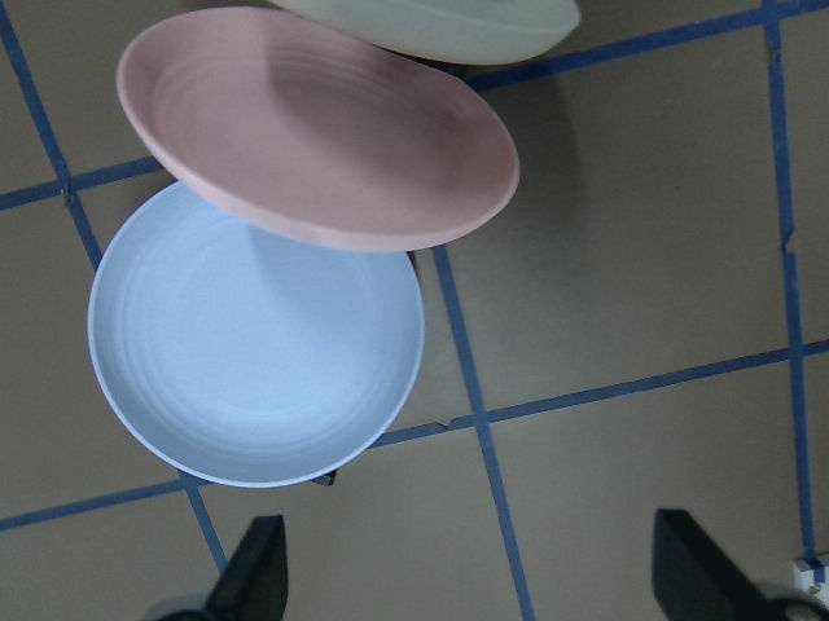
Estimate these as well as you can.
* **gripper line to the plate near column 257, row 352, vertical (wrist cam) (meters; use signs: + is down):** -0.001
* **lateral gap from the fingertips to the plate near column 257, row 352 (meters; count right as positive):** -0.126
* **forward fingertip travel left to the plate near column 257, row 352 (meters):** 0.256
